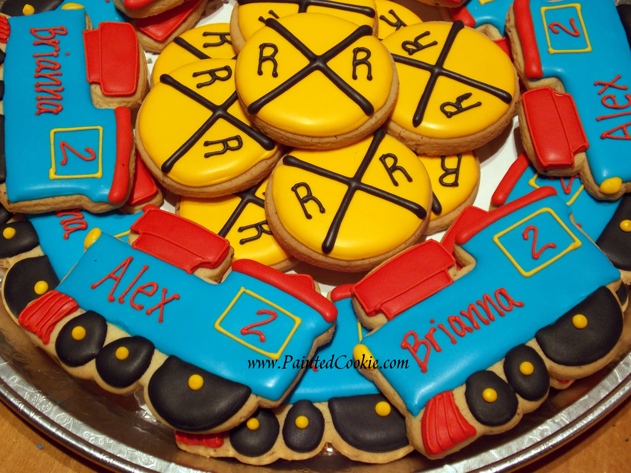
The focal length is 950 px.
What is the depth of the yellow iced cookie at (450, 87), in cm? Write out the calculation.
Edges: (399, 87), (518, 87)
Real size ≈ 5.9 cm
Apparent size = 518 - 399 = 119 px
Depth = focal length * real size / apparent size = 950 * 5.9 / 119 = 47.1 cm
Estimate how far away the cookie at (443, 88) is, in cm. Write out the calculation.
Edges: (398, 90), (519, 90)
Real size ≈ 6.0 cm
Apparent size = 519 - 398 = 121 px
Depth = focal length * real size / apparent size = 950 * 6.0 / 121 = 47.1 cm
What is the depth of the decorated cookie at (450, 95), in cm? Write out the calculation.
Edges: (398, 89), (518, 89)
Real size ≈ 6.0 cm
Apparent size = 518 - 398 = 120 px
Depth = focal length * real size / apparent size = 950 * 6.0 / 120 = 47.5 cm
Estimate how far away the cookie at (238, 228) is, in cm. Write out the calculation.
Edges: (176, 205), (297, 262)
Real size ≈ 6.4 cm
Apparent size = sqrt((297 - 176)^2 + (262 - 205)^2) = 134 px
Depth = focal length * real size / apparent size = 950 * 6.4 / 134 = 45.4 cm
